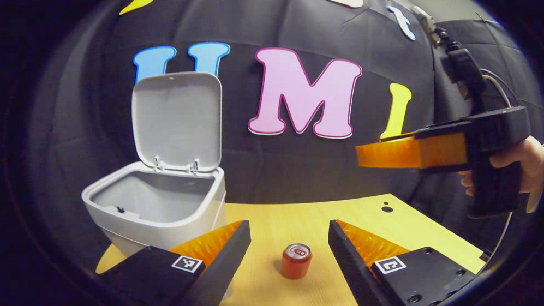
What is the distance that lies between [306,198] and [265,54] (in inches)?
23.56

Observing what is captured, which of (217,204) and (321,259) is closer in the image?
(217,204)

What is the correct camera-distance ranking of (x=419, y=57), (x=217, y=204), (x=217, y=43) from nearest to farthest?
(x=217, y=204) → (x=217, y=43) → (x=419, y=57)

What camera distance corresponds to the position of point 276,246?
43.2 cm

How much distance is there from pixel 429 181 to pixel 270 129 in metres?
0.91

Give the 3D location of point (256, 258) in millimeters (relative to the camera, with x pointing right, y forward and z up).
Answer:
(-49, 382, -316)

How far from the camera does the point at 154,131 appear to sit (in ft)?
0.94

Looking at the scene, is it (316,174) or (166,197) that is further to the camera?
(316,174)

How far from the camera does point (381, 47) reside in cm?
45.2

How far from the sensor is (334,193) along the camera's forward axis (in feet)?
2.17

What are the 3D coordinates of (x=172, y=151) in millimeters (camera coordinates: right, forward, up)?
(-198, 306, 1)

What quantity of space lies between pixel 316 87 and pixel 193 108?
376 millimetres

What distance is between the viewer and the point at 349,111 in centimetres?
52.3

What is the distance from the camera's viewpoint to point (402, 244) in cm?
36.1

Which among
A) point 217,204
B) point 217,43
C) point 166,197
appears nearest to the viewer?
point 217,204

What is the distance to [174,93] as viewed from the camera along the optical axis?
0.861 feet

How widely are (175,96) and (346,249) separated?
337mm

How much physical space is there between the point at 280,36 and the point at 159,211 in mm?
646

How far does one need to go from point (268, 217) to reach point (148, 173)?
424 mm

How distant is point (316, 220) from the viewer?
0.56 m

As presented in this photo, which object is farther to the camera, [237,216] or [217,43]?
[237,216]

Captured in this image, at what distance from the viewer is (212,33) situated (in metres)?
0.40

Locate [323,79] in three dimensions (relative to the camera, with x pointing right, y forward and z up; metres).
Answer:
(0.157, 0.483, 0.259)
